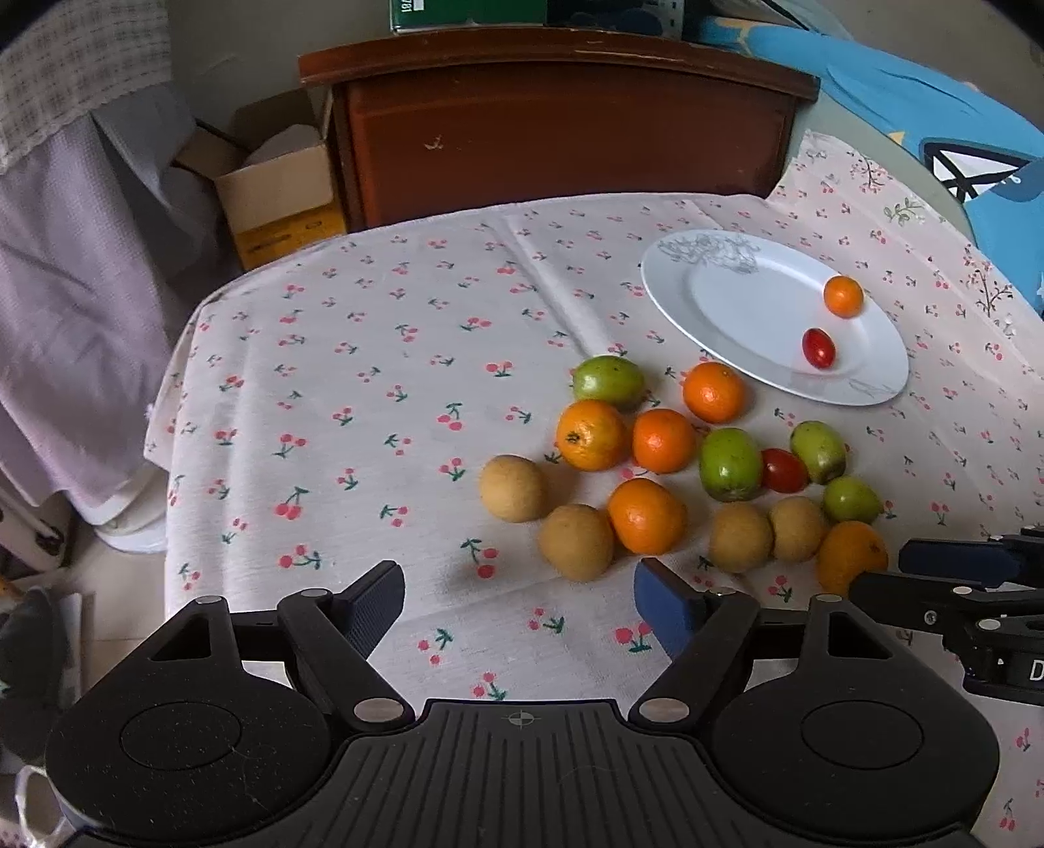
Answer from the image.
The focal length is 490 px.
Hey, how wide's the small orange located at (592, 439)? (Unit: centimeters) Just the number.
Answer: 3.1
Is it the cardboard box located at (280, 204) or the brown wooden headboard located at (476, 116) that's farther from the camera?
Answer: cardboard box
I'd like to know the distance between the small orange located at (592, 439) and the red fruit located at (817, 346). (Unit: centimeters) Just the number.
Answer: 16.8
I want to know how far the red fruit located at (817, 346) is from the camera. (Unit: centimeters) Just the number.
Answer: 25.0
